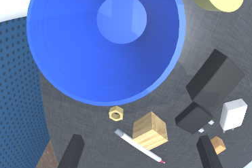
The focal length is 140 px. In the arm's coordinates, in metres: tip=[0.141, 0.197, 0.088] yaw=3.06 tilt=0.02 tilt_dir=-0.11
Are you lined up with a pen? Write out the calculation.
Pen: at (130, 140)
Going straight down, the gripper lands at: (142, 88)
Error right in the image ≈ -0.019 m
Error up in the image ≈ -0.099 m
Image right, in the arm's axes = (cos(yaw), sin(yaw)) = (cos(3.06), sin(3.06)) = (-0.997, 0.082)
Image up, in the arm's axes = (-sin(yaw), cos(yaw)) = (-0.082, -0.997)
Move = error right * image right + error up * image up = -0.019 * (-0.997, 0.082) + (-0.099) * (-0.082, -0.997) = (0.027, 0.097) m
New position = tip + move = (0.141, 0.197) + (0.027, 0.097) = (0.168, 0.294) m
Length of the move = sqrt(0.027^2 + 0.097^2) = 0.101 m
Lined up (within 0.02 m)? 0.101 >= 0.02, so no
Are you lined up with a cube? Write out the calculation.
Cube: at (149, 131)
Going straight down, the gripper lands at: (142, 88)
Error right in the image ≈ 0.011 m
Error up in the image ≈ -0.043 m
Image right, in the arm's axes = (cos(yaw), sin(yaw)) = (cos(3.06), sin(3.06)) = (-0.997, 0.082)
Image up, in the arm's axes = (-sin(yaw), cos(yaw)) = (-0.082, -0.997)
Move = error right * image right + error up * image up = 0.011 * (-0.997, 0.082) + (-0.043) * (-0.082, -0.997) = (-0.007, 0.044) m
New position = tip + move = (0.141, 0.197) + (-0.007, 0.044) = (0.134, 0.241) m
Length of the move = sqrt((-0.007)^2 + 0.044^2) = 0.045 m
Lined up (within 0.02 m)? 0.045 >= 0.02, so no
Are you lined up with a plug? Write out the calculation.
Plug: at (193, 118)
Going straight down, the gripper lands at: (142, 88)
Error right in the image ≈ 0.074 m
Error up in the image ≈ -0.039 m
Image right, in the arm's axes = (cos(yaw), sin(yaw)) = (cos(3.06), sin(3.06)) = (-0.997, 0.082)
Image up, in the arm's axes = (-sin(yaw), cos(yaw)) = (-0.082, -0.997)
Move = error right * image right + error up * image up = 0.074 * (-0.997, 0.082) + (-0.039) * (-0.082, -0.997) = (-0.071, 0.045) m
New position = tip + move = (0.141, 0.197) + (-0.071, 0.045) = (0.070, 0.242) m
Length of the move = sqrt((-0.071)^2 + 0.045^2) = 0.084 m
Lined up (within 0.02 m)? 0.084 >= 0.02, so no
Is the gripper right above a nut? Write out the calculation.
Nut: at (116, 115)
Going straight down, the gripper lands at: (142, 88)
Error right in the image ≈ -0.037 m
Error up in the image ≈ -0.047 m
Image right, in the arm's axes = (cos(yaw), sin(yaw)) = (cos(3.06), sin(3.06)) = (-0.997, 0.082)
Image up, in the arm's axes = (-sin(yaw), cos(yaw)) = (-0.082, -0.997)
Move = error right * image right + error up * image up = -0.037 * (-0.997, 0.082) + (-0.047) * (-0.082, -0.997) = (0.041, 0.044) m
New position = tip + move = (0.141, 0.197) + (0.041, 0.044) = (0.182, 0.241) m
Length of the move = sqrt(0.041^2 + 0.044^2) = 0.060 m
Lined up (within 0.02 m)? 0.060 >= 0.02, so no
